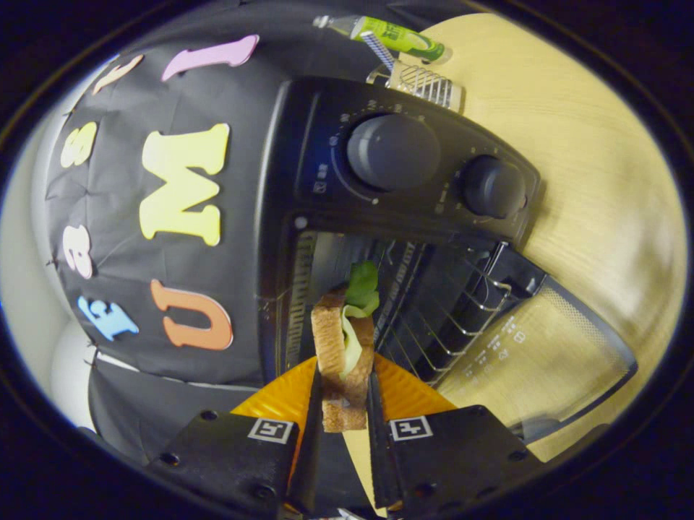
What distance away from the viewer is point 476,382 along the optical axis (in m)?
0.173

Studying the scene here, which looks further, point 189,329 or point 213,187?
point 189,329

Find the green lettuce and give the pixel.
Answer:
(361, 289)

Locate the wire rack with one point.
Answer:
(447, 303)

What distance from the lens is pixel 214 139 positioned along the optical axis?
0.449 meters

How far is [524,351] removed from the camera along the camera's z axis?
0.136 meters

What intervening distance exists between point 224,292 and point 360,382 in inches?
25.11

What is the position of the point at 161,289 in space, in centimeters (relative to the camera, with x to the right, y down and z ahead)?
(-60.9, 10.8, 57.6)

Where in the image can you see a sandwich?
(344, 354)

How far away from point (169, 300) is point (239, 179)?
0.510 meters

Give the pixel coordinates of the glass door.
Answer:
(526, 361)

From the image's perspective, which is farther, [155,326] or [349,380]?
[155,326]

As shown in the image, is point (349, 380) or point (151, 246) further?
point (151, 246)

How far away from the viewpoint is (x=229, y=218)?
54.3cm

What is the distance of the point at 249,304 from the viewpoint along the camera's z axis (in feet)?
2.113

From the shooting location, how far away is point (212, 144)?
45.4 cm

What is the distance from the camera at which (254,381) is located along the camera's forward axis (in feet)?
2.565

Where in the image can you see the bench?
(584,159)

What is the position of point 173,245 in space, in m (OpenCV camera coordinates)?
(-0.504, -0.051, 0.538)

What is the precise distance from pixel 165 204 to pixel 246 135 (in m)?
0.313

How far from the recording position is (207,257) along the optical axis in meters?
0.571

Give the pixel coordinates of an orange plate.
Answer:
(280, 397)

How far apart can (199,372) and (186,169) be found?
0.888 metres
